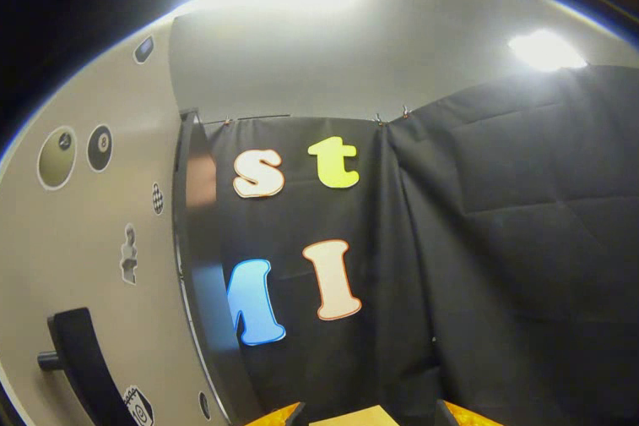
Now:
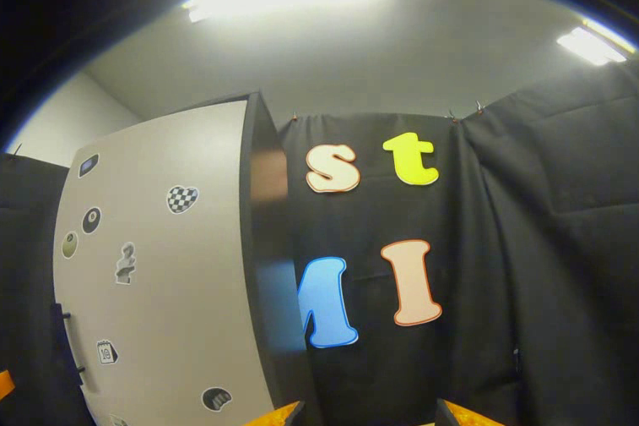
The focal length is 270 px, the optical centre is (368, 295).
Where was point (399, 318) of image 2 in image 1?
[322, 313]
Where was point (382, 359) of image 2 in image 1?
[309, 353]
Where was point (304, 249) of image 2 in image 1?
[231, 252]
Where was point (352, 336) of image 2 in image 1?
[280, 333]
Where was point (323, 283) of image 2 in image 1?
[250, 284]
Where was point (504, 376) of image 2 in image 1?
[425, 362]
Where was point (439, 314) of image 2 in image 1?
[359, 308]
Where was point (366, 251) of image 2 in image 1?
[289, 252]
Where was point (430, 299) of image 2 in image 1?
[349, 295]
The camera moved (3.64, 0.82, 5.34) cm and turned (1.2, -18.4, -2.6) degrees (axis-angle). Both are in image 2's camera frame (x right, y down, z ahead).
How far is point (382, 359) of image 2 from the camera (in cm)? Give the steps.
In image 1: (309, 353)
Lens distortion: too large to triangulate
Depth by eye ≈ 85.6 cm
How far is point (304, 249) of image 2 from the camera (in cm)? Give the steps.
In image 1: (231, 252)
Lens distortion: too large to triangulate
Depth by eye ≈ 82.4 cm
